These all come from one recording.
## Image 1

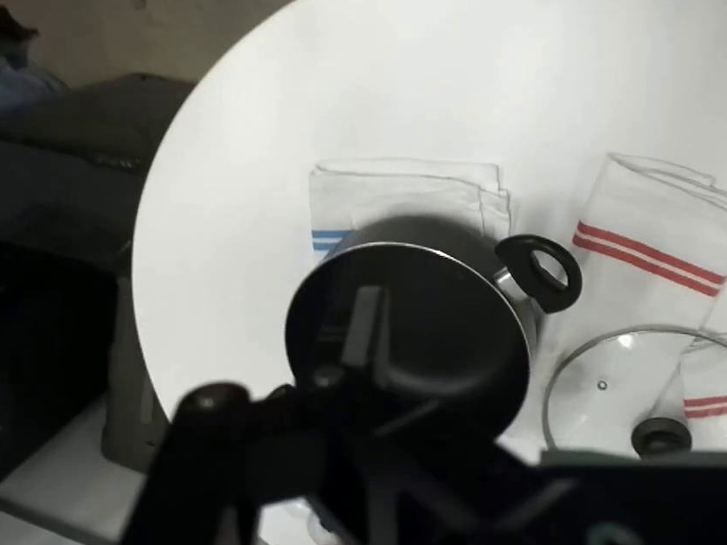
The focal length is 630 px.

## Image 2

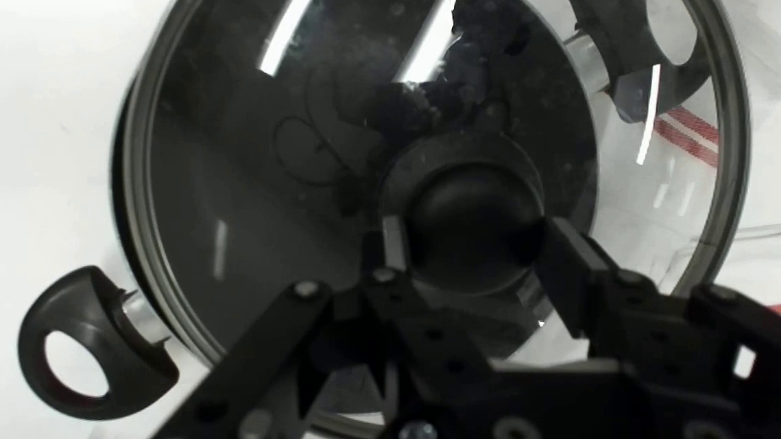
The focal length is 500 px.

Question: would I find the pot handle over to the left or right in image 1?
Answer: right

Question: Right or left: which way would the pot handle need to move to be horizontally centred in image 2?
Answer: right

